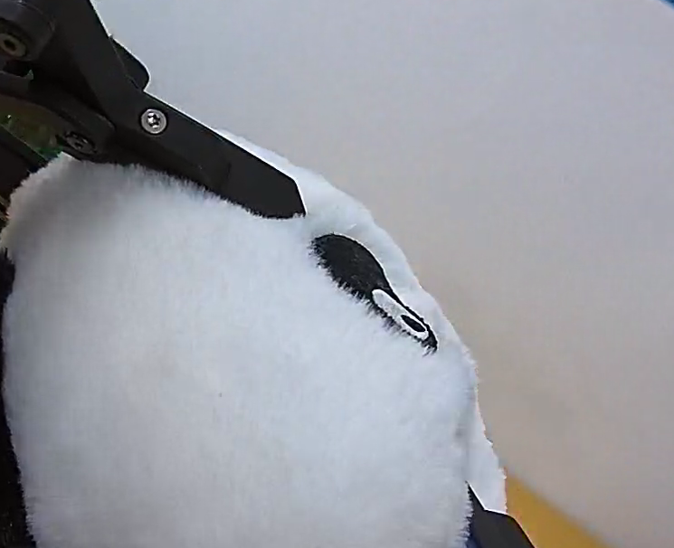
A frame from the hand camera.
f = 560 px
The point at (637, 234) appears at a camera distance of 31.6 inches.
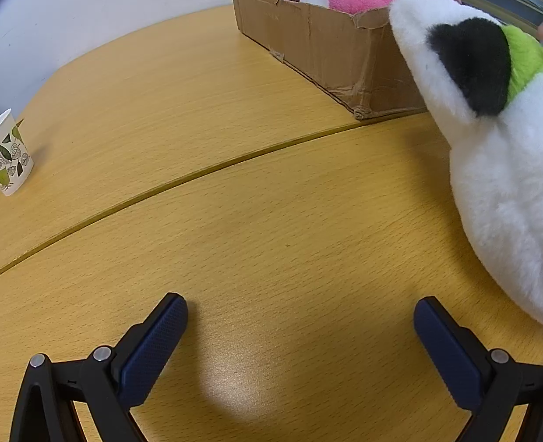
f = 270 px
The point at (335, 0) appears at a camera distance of 9.3 inches.
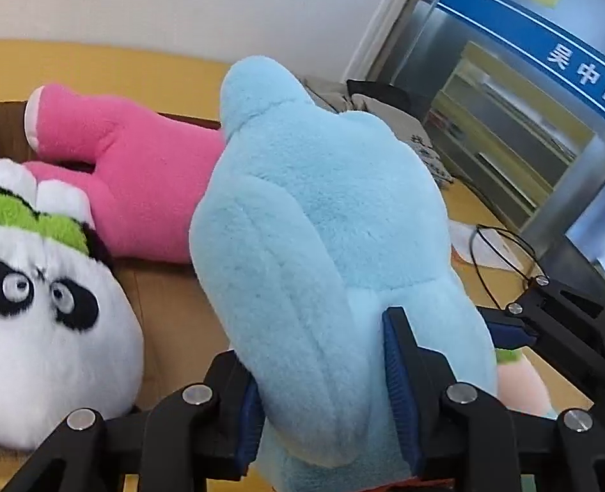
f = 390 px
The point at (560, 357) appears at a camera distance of 5.4 inches.
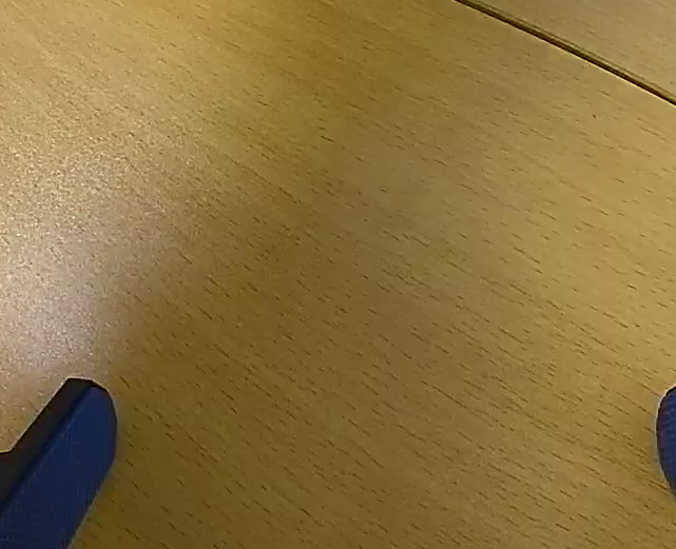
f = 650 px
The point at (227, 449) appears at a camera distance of 4.4 inches.
